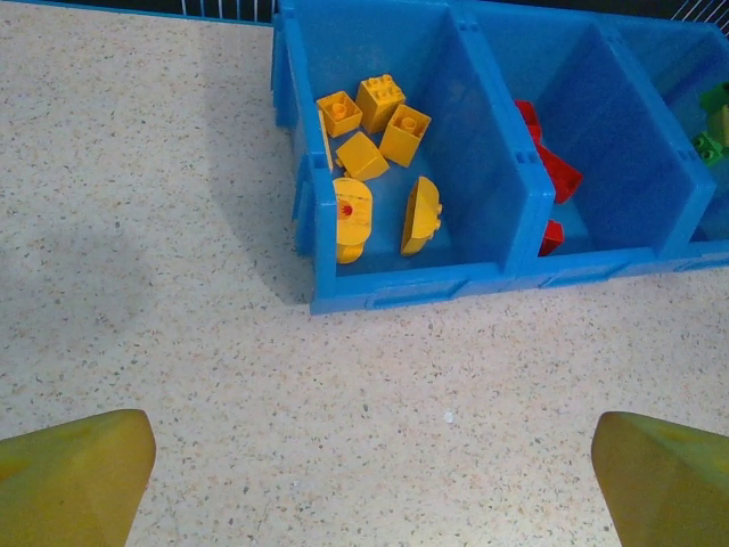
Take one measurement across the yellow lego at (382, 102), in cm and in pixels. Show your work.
Actual size ≈ 4.3 cm
Opposite edges: (360, 109), (405, 96)
Size in pixels = √((405 - 360)² + (109 - 96)²) = 47 px
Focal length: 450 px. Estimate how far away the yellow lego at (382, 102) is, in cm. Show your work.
Distance from the camera = focal length × actual size / size in pixels = 450 × 4.3 / 47 = 41.2 cm
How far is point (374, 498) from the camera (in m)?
0.29
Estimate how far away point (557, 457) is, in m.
0.34
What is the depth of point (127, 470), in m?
0.09
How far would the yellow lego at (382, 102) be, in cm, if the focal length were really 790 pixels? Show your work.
Distance from the camera = focal length × actual size / size in pixels = 790 × 4.3 / 47 = 72.3 cm
